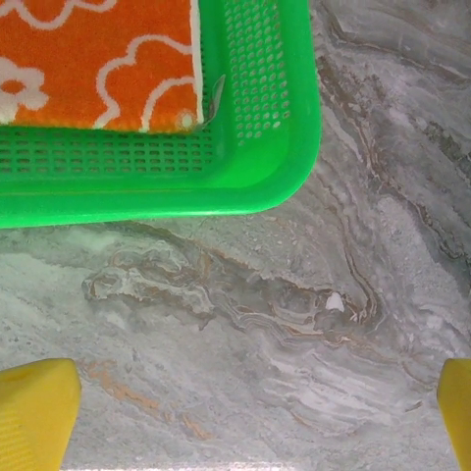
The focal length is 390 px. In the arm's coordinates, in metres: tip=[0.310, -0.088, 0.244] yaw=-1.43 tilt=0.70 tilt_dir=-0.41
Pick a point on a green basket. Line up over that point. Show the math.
Green basket: at (3, 177)
Going straight down, the gripper lands at: (142, 316)
Gap right in the picture ≈ -0.100 m
Gap up in the picture ≈ 0.099 m
Picture right, in the arm's axes = (cos(yaw), sin(yaw)) = (cos(-1.43), sin(-1.43)) = (0.140, -0.990)
Picture up, in the arm's axes = (-sin(yaw), cos(yaw)) = (0.990, 0.140)
Move = gap right · picture right + gap up · picture up = -0.100 · (0.140, -0.990) + 0.099 · (0.990, 0.140) = (0.084, 0.113) m
New position = tip + move = (0.310, -0.088) + (0.084, 0.113) = (0.394, 0.025) m
Length of the move = √(0.084² + 0.113²) = 0.141 m
Already lined up (within 0.02 m)? 0.141 ≥ 0.02, so no
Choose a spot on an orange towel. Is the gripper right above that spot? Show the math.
Orange towel: at (87, 64)
Going straight down, the gripper lands at: (142, 316)
Gap right in the picture ≈ -0.050 m
Gap up in the picture ≈ 0.178 m
Picture right, in the arm's axes = (cos(yaw), sin(yaw)) = (cos(-1.43), sin(-1.43)) = (0.140, -0.990)
Picture up, in the arm's axes = (-sin(yaw), cos(yaw)) = (0.990, 0.140)
Move = gap right · picture right + gap up · picture up = -0.050 · (0.140, -0.990) + 0.178 · (0.990, 0.140) = (0.169, 0.074) m
New position = tip + move = (0.310, -0.088) + (0.169, 0.074) = (0.479, -0.014) m
Length of the move = √(0.169² + 0.074²) = 0.184 m
Lined up (within 0.02 m)? 0.184 ≥ 0.02, so no
